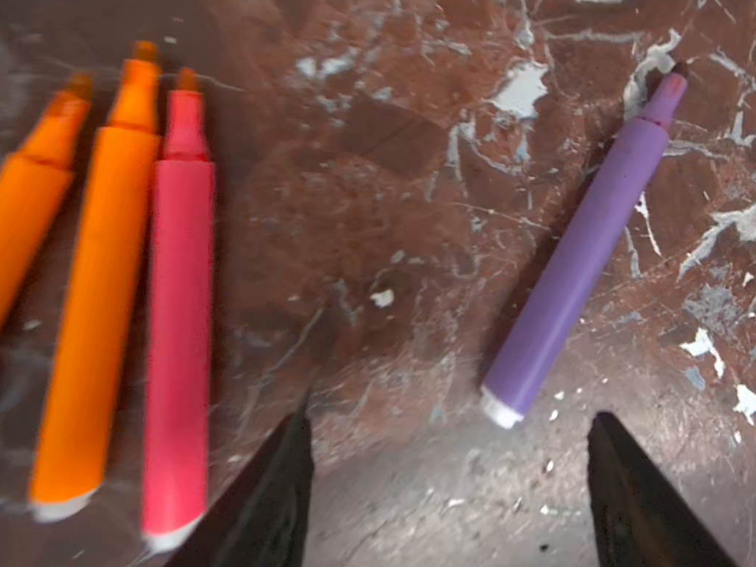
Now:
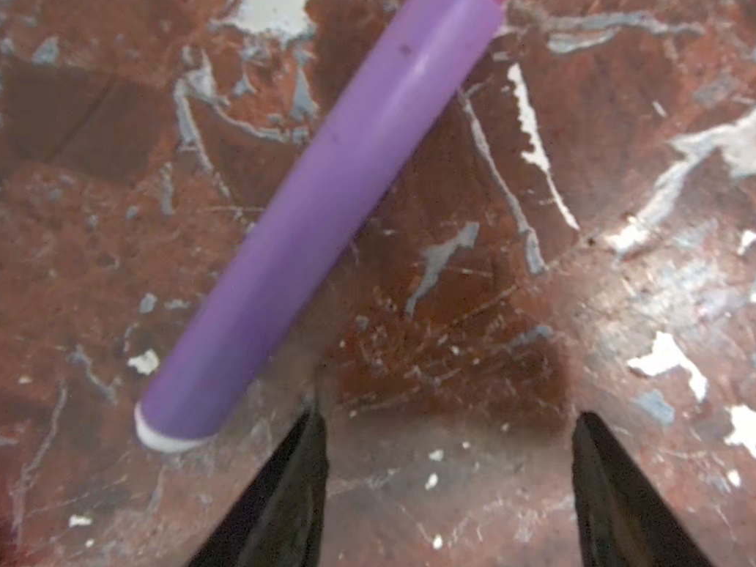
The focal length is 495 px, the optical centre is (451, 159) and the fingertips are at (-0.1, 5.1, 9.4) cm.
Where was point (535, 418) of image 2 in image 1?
[623, 376]
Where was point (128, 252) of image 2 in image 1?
[395, 220]
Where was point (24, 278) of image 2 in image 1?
[320, 225]
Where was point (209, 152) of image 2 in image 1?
[461, 169]
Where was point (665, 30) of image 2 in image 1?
[711, 155]
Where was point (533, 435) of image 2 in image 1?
[620, 388]
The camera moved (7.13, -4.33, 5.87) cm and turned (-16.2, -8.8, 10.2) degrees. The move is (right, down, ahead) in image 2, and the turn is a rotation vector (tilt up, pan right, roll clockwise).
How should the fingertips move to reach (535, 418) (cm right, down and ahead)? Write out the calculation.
Same point in image 1: (623, 376)
Lens distortion: small
Corrected for the turn = (623, 376) rotated by (16.2, 8.8, -10.2) degrees = (722, 194)
Shift in y = 194 - 418 = -224 px
Pixels from centre = 194 - 159 = 35 px
Depth = (focal length * move down - pixels from centre * move ahead) / shift = (495 * (-4.33) - 35 * 5.87) / (-224) = (-2143.35 - 205.45) / (-224) = -2348.8 / (-224) = 10.5 cm
Right of the camera: about 1.8 cm
Down from the camera: about 5.1 cm
From the fingertips = (right, down, depth) - fingertips = (1.8, 5.1, 10.5) - (-0.1, 5.1, 9.4) = (1.9, 0.0, 1.1) cm
Between the fingers? maybe
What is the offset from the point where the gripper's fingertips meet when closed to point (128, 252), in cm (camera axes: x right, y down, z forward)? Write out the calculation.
Same point in image 1: (395, 220)
Lens distortion: small
Corrected for the turn = (395, 220) rotated by (16.2, 8.8, -10.2) degrees = (470, 82)
Shift in x = 470 - 128 = 342 px
Pixels from centre = 470 - 451 = 19 px
Depth = (focal length * move right - pixels from centre * move ahead) / shift = (495 * 7.13 - 19 * 5.87) / 342 = (3529.35 - 111.53) / 342 = 3417.82 / 342 = 10.0 cm
Right of the camera = (x - centre x) * depth / focal length = (128 - 451) * 10.0 / 495 = -6.5 cm
Down from the camera = (y - centre y) * depth / focal length = (252 - 159) * 10.0 / 495 = 1.9 cm
From the fingertips = (right, down, depth) - fingertips = (-6.5, 1.9, 10.0) - (-0.1, 5.1, 9.4) = (-6.4, -3.2, 0.6) cm
Between the fingers? no
